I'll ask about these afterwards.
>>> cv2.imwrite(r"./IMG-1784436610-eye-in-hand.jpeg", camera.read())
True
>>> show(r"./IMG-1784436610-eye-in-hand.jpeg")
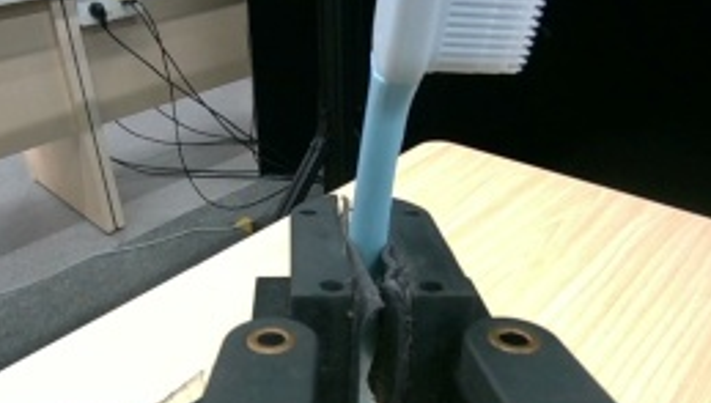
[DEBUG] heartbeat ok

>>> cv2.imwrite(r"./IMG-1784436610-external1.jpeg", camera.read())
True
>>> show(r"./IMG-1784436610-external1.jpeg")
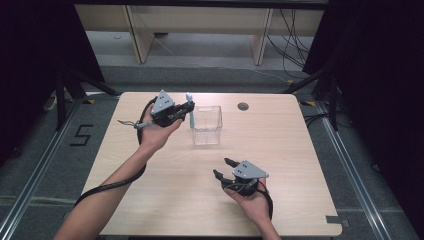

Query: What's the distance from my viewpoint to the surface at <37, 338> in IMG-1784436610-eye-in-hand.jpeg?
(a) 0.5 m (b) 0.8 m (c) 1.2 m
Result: c
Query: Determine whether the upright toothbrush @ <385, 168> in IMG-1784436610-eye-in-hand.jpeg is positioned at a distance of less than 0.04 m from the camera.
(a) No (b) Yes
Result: a
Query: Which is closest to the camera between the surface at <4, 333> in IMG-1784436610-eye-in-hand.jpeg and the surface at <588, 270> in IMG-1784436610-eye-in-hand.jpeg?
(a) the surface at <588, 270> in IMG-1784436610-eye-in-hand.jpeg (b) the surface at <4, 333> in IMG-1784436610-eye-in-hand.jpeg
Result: a
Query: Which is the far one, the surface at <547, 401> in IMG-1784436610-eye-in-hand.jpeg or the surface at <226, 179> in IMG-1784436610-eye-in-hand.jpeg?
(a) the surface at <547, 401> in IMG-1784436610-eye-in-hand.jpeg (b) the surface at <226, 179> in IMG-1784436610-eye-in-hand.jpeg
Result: b
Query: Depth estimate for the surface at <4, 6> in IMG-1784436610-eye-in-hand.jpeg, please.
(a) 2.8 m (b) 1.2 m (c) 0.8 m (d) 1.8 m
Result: b
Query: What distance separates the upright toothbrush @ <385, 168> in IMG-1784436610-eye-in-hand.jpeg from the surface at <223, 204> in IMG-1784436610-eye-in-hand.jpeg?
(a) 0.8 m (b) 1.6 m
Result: b
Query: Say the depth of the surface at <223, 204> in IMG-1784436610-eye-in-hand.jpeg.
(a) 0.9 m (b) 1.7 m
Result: b
